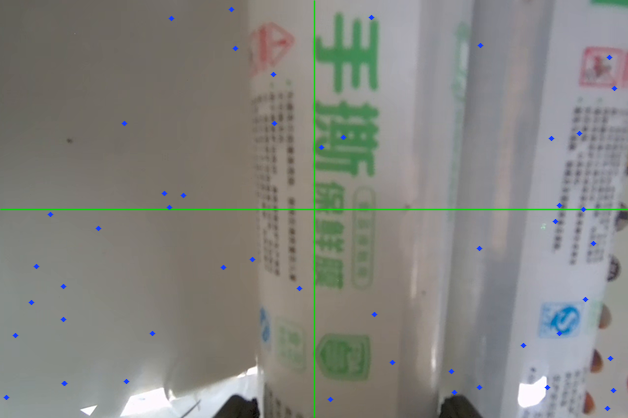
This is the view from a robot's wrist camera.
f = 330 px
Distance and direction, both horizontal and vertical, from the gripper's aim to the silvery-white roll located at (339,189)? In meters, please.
0.002 left / 0.068 up

